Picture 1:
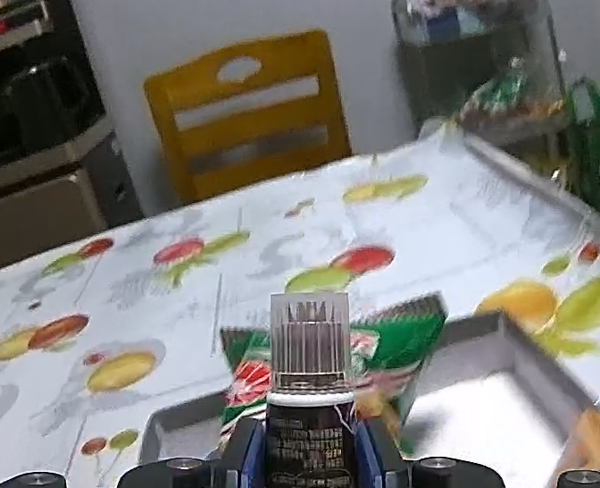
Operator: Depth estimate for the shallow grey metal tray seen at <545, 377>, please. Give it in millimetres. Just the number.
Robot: 291
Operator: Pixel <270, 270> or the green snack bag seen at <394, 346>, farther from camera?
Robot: pixel <270, 270>
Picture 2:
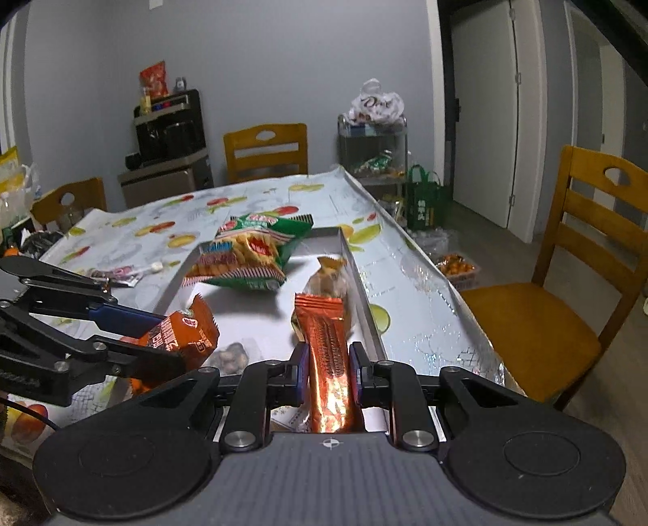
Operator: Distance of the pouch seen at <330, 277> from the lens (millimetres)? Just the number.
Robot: 222
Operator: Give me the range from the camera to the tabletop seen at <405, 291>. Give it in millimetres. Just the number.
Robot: 287
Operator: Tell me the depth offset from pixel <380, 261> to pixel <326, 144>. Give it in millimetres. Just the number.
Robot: 1194
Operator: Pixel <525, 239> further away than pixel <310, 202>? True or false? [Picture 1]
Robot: False
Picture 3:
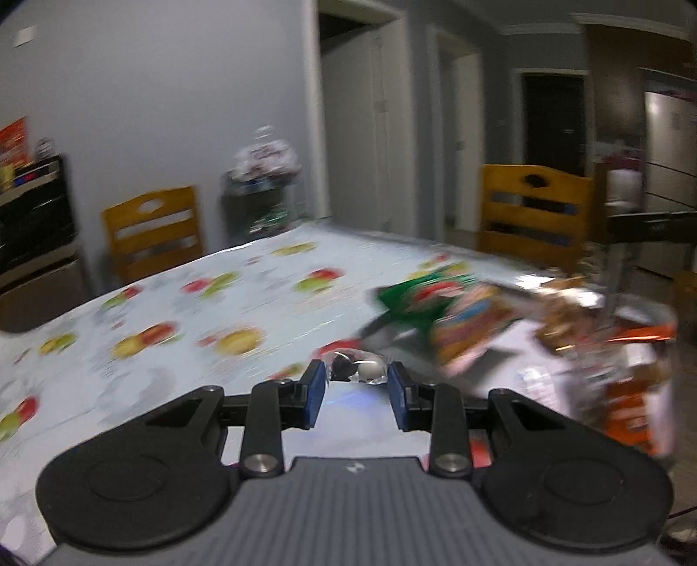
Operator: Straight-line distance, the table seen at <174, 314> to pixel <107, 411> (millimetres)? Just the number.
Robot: 209
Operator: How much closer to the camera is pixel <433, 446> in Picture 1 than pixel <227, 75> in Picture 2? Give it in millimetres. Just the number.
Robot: 969
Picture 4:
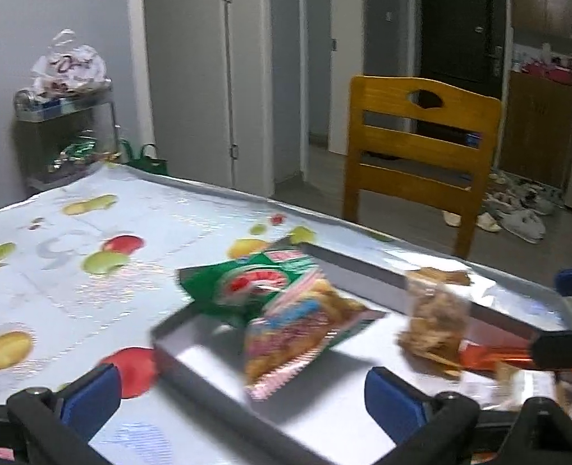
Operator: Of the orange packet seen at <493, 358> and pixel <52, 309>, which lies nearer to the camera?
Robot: orange packet seen at <493, 358>
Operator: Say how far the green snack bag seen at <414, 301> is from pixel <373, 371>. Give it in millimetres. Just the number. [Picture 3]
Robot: 155
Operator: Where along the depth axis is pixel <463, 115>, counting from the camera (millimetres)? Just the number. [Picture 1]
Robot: 1476
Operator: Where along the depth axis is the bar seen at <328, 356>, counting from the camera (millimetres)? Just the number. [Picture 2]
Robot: 141
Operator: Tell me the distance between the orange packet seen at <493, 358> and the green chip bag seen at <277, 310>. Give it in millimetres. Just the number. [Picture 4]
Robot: 177
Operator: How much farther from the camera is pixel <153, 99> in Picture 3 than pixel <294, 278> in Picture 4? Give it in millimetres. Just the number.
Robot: 752
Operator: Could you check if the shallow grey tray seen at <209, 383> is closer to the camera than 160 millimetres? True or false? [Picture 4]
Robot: False
